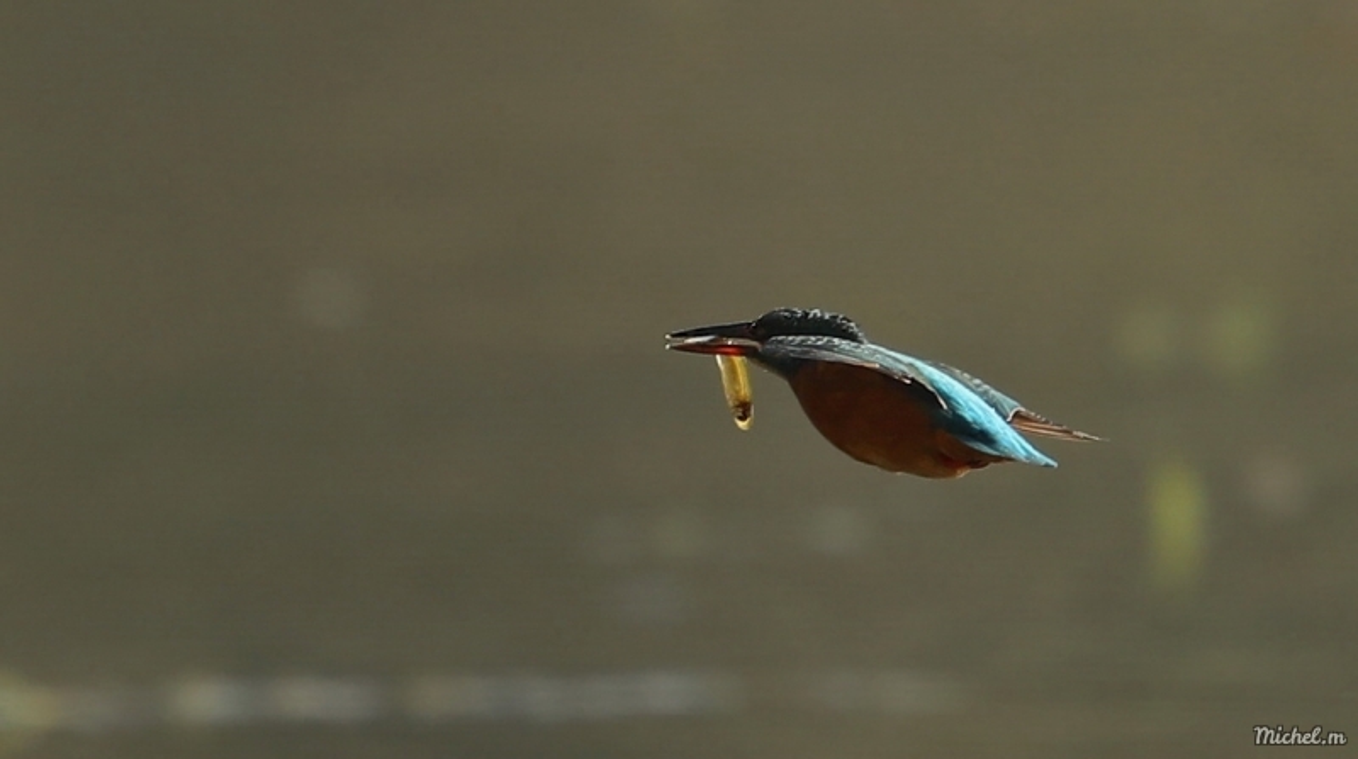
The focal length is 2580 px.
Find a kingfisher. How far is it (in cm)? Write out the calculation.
Pixel: (883, 396)
Edges: (666, 335), (1053, 461)
Size in the image = √((1053 − 666)² + (461 − 335)²) = 407 px
Physical size ≈ 14.5 cm
Depth = focal length × physical size / size in the image = 2580 × 14.5 / 407 = 91.9 cm
